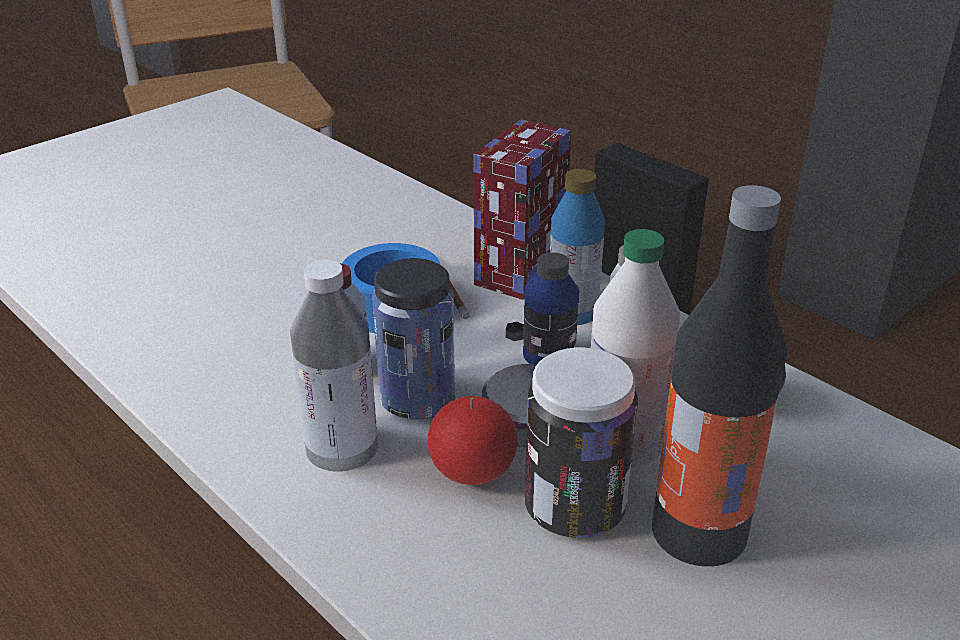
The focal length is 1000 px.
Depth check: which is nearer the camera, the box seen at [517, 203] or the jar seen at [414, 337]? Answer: jar
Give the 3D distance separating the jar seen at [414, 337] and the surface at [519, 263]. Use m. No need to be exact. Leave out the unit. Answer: 0.24
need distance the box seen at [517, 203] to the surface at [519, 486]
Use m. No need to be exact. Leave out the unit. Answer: 0.32
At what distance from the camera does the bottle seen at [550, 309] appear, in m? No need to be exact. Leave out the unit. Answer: 0.94
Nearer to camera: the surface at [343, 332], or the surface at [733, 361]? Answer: surface at [733, 361]
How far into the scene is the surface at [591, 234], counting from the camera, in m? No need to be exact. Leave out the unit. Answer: 0.99
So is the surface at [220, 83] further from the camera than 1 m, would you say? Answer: yes
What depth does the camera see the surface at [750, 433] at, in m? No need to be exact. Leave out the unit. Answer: 0.70
